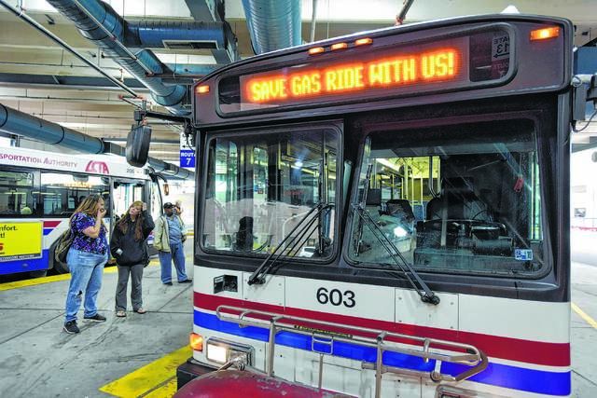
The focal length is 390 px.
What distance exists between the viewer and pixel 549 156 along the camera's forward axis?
6.43 feet

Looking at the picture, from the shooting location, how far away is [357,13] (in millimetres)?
6852

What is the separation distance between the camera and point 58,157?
969 centimetres

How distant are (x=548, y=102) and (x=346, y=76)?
3.54 feet

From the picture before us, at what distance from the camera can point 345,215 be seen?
2371 mm

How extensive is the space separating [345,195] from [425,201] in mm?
579

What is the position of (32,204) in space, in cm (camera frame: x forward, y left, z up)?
(909, 625, -13)

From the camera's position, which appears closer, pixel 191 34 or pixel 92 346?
pixel 92 346

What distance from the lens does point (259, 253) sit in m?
2.64

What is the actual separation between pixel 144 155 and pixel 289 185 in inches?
44.7

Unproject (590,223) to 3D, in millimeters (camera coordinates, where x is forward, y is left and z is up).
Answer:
(32188, -24214, -2015)

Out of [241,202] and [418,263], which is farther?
[241,202]

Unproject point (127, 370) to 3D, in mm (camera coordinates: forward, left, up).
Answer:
(4207, 1858, -1863)

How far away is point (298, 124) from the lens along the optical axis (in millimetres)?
2545

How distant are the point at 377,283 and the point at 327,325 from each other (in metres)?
0.36

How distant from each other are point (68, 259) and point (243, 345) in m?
3.77

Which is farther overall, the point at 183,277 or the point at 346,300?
the point at 183,277

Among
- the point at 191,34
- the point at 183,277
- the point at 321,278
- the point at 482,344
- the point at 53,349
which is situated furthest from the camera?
the point at 183,277

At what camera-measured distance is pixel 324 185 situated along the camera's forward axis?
2.46 metres

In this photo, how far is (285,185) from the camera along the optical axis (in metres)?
2.73

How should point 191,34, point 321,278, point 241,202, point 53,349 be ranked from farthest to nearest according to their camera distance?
point 191,34
point 53,349
point 241,202
point 321,278

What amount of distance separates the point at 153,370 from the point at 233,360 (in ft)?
7.72

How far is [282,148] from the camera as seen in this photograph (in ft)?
8.86
